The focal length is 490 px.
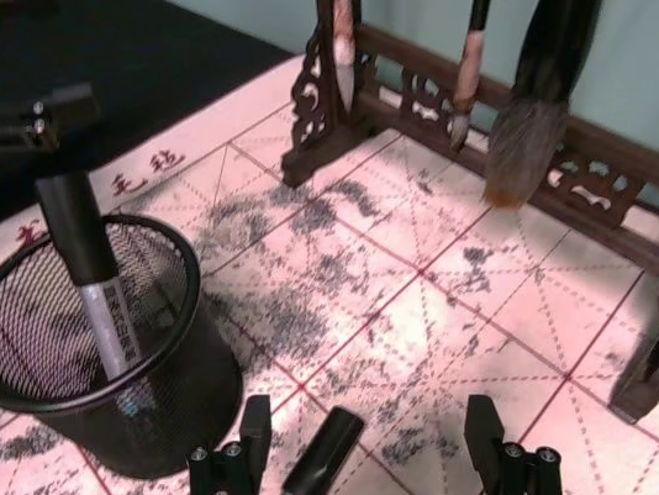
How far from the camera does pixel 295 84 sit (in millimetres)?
309

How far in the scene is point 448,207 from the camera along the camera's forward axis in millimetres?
331

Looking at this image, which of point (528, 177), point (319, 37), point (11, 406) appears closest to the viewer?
point (11, 406)

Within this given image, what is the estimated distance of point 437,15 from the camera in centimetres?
36.2

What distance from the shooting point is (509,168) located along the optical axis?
222 millimetres

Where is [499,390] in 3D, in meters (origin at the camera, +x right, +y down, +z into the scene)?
(0.088, 0.074, 0.246)

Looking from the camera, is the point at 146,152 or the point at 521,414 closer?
the point at 521,414

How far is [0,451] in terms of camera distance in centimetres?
24.5

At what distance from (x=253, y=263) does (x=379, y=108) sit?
0.128 m

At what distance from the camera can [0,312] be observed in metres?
0.198

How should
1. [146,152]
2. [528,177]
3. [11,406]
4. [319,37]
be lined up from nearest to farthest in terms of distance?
[11,406]
[528,177]
[319,37]
[146,152]

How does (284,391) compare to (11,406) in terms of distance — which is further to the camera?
(284,391)

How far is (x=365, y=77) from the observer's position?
0.311 m

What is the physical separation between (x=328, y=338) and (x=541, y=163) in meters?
0.143

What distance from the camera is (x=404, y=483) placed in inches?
8.76

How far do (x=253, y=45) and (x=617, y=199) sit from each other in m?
0.386

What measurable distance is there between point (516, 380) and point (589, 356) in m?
0.044

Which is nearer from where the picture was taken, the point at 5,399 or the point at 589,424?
the point at 5,399

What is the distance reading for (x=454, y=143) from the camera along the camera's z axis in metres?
0.267

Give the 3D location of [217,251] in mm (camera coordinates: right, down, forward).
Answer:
(-73, 3, 323)

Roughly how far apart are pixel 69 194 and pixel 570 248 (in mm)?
277

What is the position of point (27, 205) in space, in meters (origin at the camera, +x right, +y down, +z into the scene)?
(-0.223, -0.031, 0.365)

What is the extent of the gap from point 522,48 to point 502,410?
0.169m
